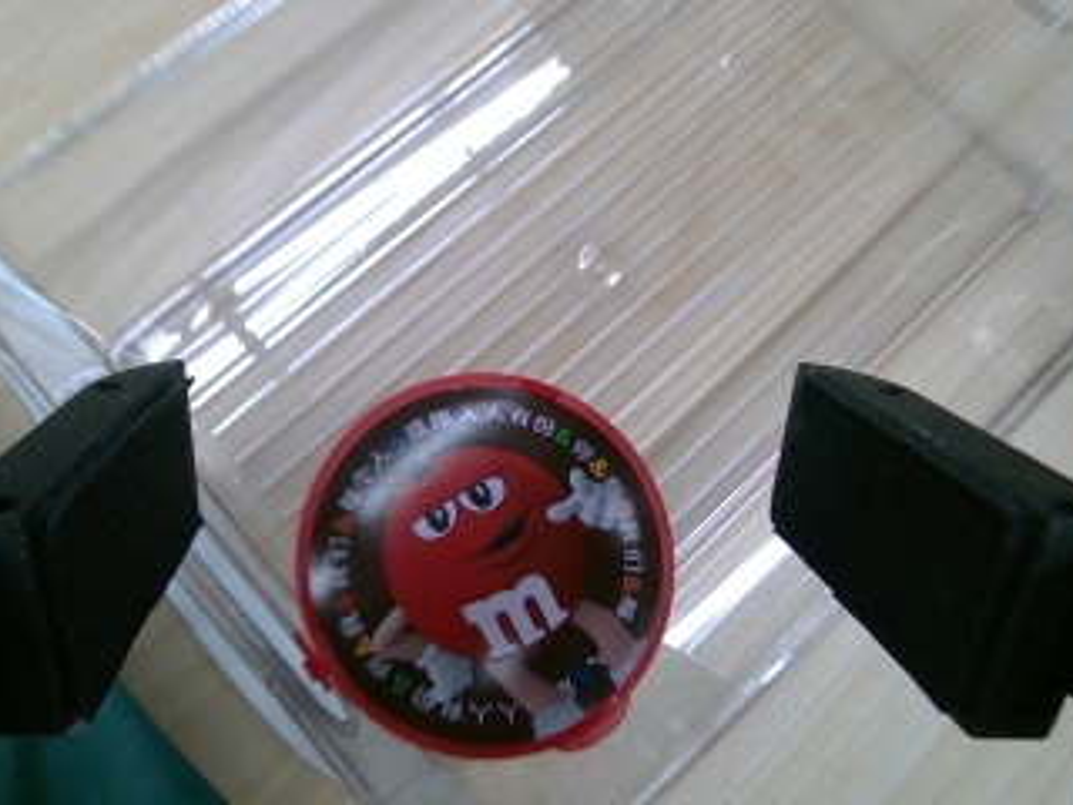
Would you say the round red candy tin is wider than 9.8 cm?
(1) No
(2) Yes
1
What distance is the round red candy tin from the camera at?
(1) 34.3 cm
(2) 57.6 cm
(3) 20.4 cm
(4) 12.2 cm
4
